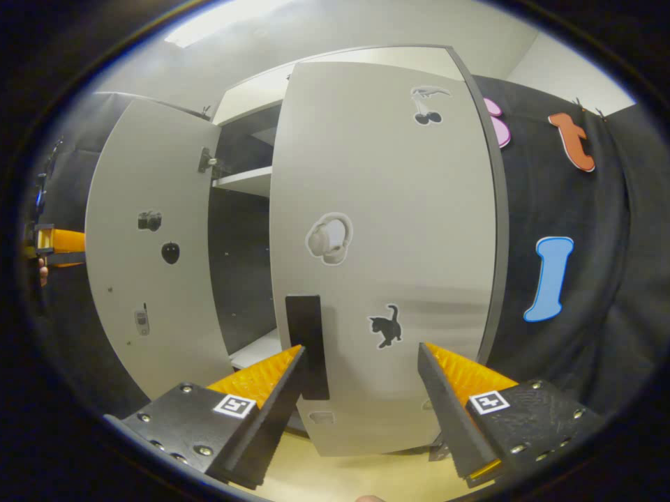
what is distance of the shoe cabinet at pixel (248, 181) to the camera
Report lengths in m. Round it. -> ~0.41 meters
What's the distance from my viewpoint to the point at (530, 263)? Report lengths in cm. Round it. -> ~47 centimeters
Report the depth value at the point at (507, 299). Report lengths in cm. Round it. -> ~51 centimeters
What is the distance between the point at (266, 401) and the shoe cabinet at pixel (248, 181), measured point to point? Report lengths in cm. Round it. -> ~43 centimeters
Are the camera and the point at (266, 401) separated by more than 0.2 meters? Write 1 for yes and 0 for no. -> 0
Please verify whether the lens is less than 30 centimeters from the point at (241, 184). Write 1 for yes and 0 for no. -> 0
